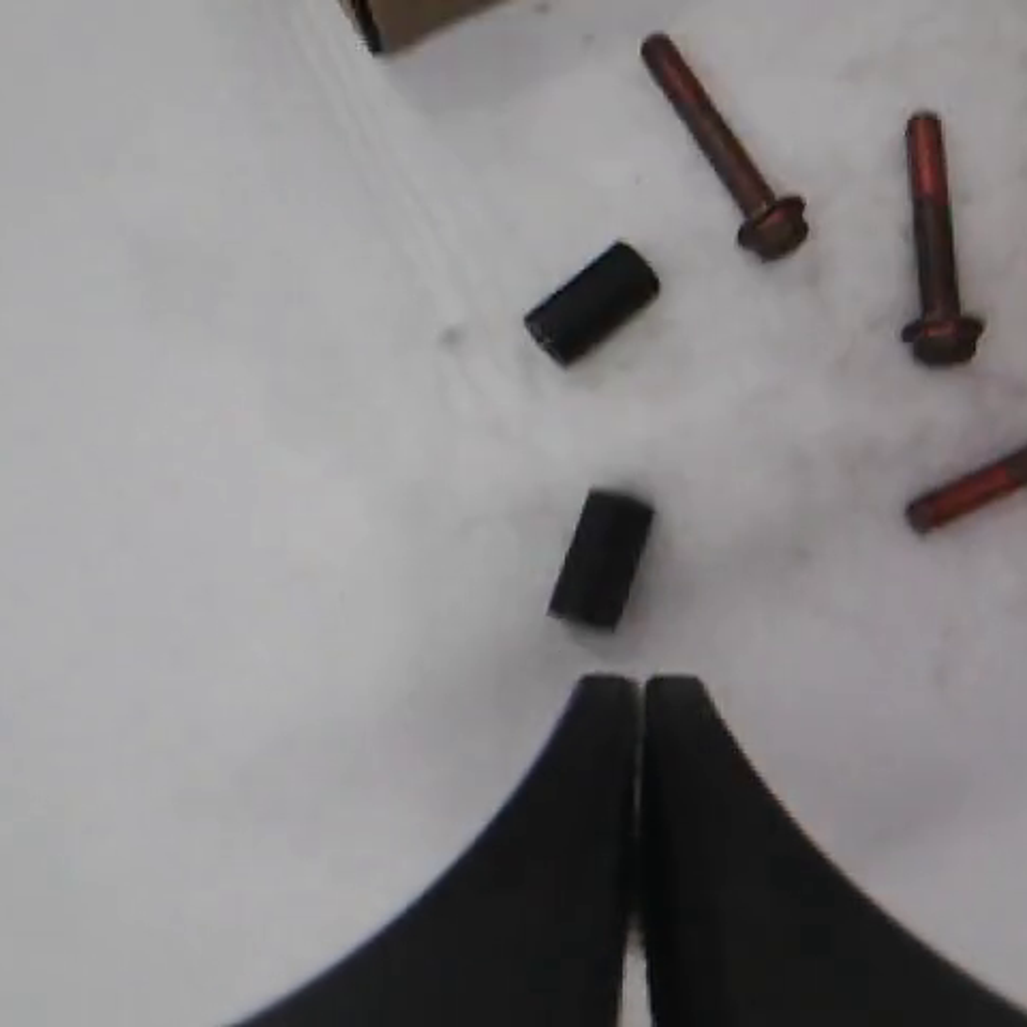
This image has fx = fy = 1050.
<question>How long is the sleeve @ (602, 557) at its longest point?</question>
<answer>about 3.7 cm</answer>
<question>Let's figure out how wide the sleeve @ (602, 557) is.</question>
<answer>about 1.8 cm</answer>
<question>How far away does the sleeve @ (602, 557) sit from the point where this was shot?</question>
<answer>about 27.1 cm</answer>
